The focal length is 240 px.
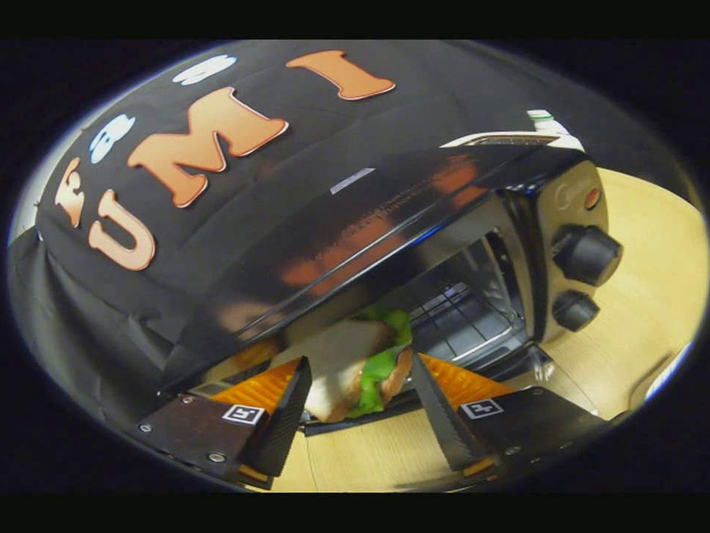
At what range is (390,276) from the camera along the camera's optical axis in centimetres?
9.5

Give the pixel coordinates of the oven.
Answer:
(470,244)

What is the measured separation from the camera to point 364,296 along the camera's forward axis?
0.098m

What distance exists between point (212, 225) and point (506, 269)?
22.33 inches

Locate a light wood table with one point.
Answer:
(648, 296)

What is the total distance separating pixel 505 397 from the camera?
0.069 metres

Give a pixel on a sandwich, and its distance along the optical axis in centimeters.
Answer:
[352, 366], 15.8 centimeters

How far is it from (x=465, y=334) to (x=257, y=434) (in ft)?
0.622

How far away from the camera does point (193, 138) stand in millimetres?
343

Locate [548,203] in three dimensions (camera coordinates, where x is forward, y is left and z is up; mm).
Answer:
(74, -80, 31)

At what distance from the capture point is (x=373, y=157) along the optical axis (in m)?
0.448

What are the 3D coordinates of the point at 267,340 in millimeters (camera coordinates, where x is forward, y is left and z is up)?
(104, 42, -39)

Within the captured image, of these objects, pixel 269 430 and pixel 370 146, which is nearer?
pixel 269 430

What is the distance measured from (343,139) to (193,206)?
367 millimetres

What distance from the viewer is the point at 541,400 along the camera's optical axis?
0.059m

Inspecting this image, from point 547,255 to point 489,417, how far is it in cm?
8.9

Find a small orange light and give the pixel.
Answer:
[592, 198]

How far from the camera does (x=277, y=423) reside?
0.241ft

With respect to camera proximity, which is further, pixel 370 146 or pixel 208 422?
pixel 370 146

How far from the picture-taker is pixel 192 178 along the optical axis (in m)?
0.404

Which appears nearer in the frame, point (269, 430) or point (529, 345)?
point (269, 430)

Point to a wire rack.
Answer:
(462, 318)
